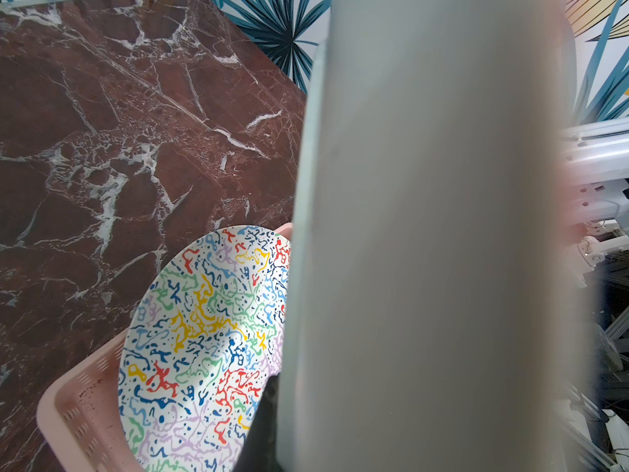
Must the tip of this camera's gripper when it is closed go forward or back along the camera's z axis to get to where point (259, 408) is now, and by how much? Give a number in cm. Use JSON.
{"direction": "back", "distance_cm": 2.1}

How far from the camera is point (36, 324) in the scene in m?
0.233

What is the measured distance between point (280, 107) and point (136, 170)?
360mm

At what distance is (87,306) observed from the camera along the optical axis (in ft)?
0.858

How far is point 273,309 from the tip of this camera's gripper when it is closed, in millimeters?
243

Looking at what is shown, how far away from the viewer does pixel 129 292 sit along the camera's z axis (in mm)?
290

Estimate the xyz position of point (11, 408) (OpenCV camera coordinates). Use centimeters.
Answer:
(-26.2, 13.9, 20.5)

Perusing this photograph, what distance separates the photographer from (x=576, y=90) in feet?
1.847

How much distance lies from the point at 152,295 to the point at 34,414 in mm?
146

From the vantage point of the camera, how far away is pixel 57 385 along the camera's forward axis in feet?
0.567

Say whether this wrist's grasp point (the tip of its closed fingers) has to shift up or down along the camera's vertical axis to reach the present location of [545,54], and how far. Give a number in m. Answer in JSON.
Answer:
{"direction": "up", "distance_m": 0.092}

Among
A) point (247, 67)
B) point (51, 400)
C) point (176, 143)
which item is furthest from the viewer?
point (247, 67)

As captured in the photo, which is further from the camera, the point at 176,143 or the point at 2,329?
the point at 176,143

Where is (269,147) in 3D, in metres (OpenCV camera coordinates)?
(-0.093, -0.168, 0.528)

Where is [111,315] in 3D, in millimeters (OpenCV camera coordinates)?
(-223, 82, 271)

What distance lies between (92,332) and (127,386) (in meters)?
0.100

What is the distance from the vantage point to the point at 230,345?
0.922 feet

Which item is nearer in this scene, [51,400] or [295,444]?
[295,444]

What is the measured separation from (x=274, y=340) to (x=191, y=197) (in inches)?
9.03

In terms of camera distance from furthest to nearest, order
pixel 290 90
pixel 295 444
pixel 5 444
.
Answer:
pixel 290 90 > pixel 5 444 > pixel 295 444

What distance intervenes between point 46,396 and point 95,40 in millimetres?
485

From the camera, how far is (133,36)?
44.0cm

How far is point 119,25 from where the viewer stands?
43.1 centimetres

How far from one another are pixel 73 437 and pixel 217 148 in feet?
1.291

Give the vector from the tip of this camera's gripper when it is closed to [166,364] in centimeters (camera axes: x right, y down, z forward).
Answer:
(-12.7, 6.0, 13.5)

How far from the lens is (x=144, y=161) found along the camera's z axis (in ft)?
1.188

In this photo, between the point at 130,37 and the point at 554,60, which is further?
the point at 130,37
